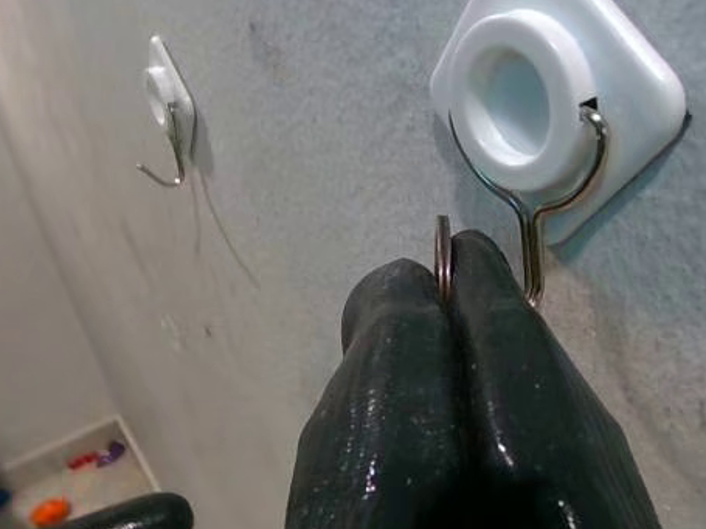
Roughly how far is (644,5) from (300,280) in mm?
192

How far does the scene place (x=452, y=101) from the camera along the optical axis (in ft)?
0.41

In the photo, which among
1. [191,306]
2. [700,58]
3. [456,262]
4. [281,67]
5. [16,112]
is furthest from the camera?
[16,112]

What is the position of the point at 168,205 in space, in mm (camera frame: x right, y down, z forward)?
(-119, -39, 416)

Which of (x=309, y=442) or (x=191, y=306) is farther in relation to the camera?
(x=191, y=306)

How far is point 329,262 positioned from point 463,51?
124 millimetres

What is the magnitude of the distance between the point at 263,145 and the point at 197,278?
0.19 metres

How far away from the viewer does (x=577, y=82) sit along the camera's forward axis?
3.92 inches

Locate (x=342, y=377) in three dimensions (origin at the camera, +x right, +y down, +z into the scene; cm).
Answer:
(-0.1, 1.2, 6.8)

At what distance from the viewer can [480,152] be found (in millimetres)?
122

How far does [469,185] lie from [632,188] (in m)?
0.04

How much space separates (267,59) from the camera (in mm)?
216

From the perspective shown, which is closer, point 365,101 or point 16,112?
point 365,101

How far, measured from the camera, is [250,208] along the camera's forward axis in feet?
0.95

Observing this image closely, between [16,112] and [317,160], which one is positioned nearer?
[317,160]

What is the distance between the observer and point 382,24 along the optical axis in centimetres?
15.2

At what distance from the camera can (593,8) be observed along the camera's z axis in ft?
0.32

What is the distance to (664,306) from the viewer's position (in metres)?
0.11

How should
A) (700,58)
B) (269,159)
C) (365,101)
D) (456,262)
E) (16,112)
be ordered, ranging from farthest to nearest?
(16,112), (269,159), (365,101), (456,262), (700,58)

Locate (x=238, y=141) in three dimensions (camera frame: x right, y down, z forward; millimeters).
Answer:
(-49, -53, 271)

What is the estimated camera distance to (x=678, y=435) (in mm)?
117

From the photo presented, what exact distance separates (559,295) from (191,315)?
1.253 feet
